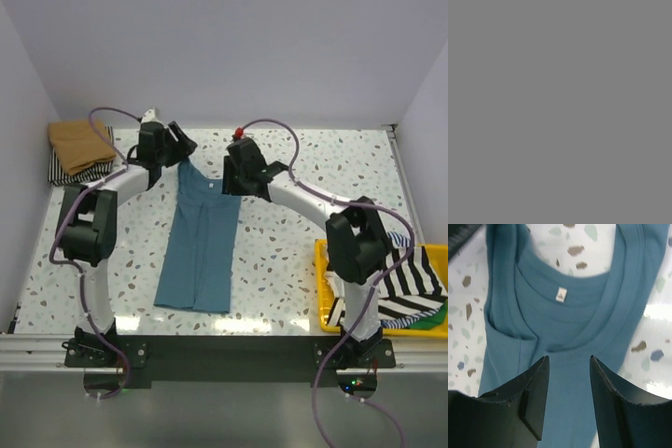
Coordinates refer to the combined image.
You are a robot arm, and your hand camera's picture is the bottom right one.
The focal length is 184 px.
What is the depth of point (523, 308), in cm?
25.1
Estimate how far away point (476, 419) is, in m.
0.043
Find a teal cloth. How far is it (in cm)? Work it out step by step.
Pixel: (567, 317)
Endpoints: (486, 330), (631, 337)
Apparent span = √((631 − 486)² + (337 − 330)²) = 145 px
Actual span ≈ 19.5 cm
Depth = focal length × actual span ÷ apparent span = 184 × 19.5 ÷ 145 = 24.7 cm
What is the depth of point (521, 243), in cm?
23.9
